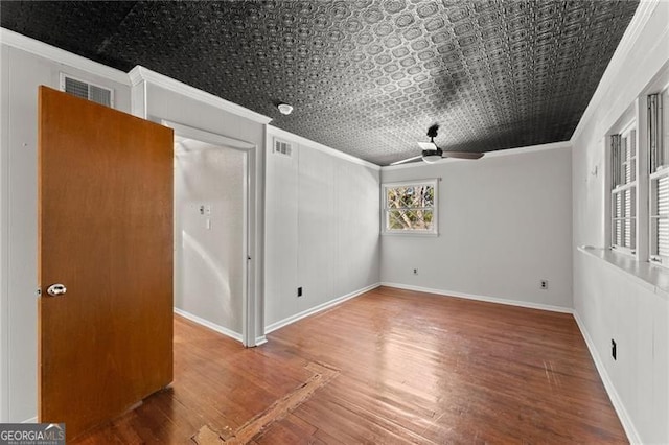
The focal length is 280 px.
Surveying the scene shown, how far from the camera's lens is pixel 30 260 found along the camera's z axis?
5.76 feet

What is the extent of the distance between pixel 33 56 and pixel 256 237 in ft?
6.63

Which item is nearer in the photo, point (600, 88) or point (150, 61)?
point (150, 61)

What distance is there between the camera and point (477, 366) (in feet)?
8.40

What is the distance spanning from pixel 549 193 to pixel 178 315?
18.4 feet

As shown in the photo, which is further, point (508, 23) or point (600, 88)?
point (600, 88)

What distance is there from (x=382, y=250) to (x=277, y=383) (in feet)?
12.6

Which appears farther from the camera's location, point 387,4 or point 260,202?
point 260,202

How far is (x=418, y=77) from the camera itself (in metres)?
2.24

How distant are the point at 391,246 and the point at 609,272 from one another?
366 cm

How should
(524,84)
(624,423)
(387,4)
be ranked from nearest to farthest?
(387,4)
(624,423)
(524,84)

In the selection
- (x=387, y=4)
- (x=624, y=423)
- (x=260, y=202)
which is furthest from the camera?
(x=260, y=202)

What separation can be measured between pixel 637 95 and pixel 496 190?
298cm

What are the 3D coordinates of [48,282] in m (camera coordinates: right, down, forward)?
(-1.62, 0.34, 1.59)

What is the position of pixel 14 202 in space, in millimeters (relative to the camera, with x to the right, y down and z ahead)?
(-1942, -124, 1702)

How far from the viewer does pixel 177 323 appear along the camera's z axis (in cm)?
362

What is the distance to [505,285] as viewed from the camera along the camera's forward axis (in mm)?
4457

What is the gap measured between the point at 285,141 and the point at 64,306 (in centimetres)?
271

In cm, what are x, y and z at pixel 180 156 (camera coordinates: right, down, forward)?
(-213, -92, 387)

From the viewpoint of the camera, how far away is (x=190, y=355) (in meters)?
2.75

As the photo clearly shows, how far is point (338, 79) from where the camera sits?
7.43 ft

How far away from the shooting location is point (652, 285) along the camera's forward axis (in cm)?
129

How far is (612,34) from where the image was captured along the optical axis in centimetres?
171
